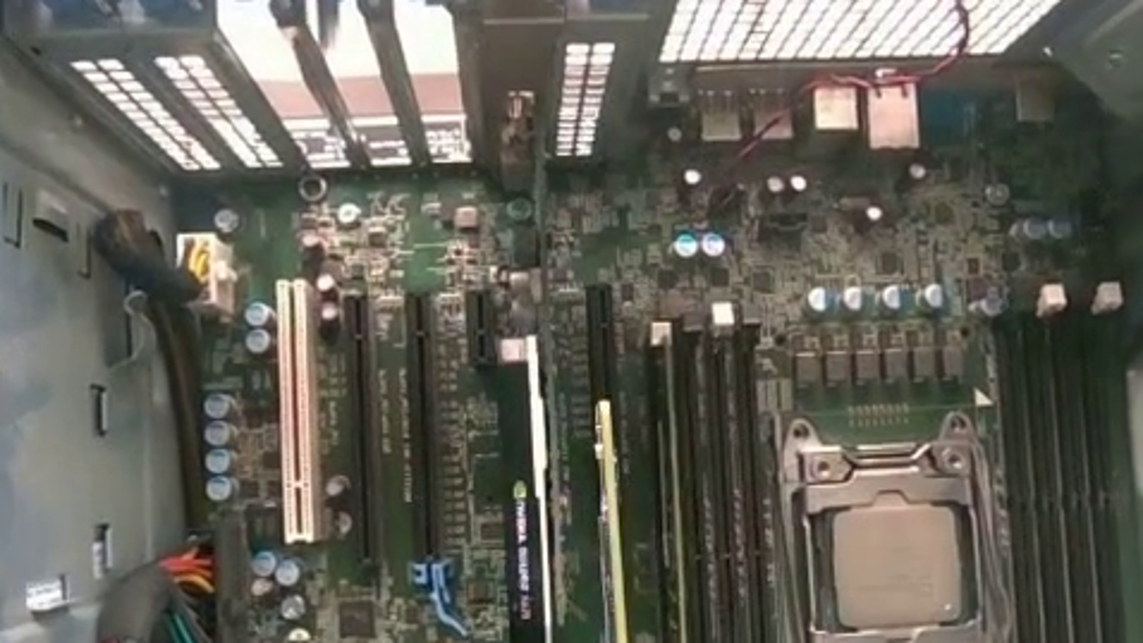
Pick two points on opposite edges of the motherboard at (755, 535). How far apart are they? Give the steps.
True size ~ 30.5 cm
Endpoints: (247, 578), (1129, 505)
Size in pixels = sqrt((1129 - 247)**2 + (578 - 505)**2) = 885 px
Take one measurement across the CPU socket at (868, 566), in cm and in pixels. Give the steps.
True size ~ 7.3 cm
Endpoints: (790, 569), (998, 562)
Size in pixels = sqrt((998 - 790)**2 + (569 - 562)**2) = 208 px
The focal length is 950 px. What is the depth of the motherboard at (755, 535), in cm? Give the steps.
Depth = focal length * true size / size in pixels = 950 * 30.5 / 885 = 32.7 cm
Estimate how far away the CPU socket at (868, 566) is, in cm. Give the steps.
Depth = focal length * true size / size in pixels = 950 * 7.3 / 208 = 33.3 cm
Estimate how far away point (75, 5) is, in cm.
21.4
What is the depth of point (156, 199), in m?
0.304
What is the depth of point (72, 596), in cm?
23.8
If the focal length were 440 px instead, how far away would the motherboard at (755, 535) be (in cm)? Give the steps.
Depth = focal length * true size / size in pixels = 440 * 30.5 / 885 = 15.2 cm
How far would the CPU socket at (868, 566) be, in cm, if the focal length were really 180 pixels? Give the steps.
Depth = focal length * true size / size in pixels = 180 * 7.3 / 208 = 6.3 cm
